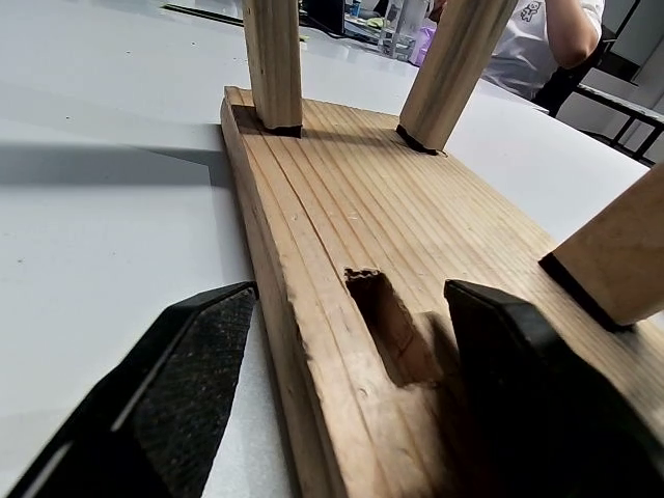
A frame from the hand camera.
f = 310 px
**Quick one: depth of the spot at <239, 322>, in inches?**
Approximately 3 in.

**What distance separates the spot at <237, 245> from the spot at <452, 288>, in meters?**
Looks like 0.08 m.

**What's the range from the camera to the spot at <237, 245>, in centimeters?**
The camera is 12 cm from the spot at <237, 245>.

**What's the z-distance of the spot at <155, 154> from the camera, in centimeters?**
Somewhere near 15 cm.

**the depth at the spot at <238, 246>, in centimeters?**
The spot at <238, 246> sits about 12 cm away.

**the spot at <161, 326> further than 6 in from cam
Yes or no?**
no

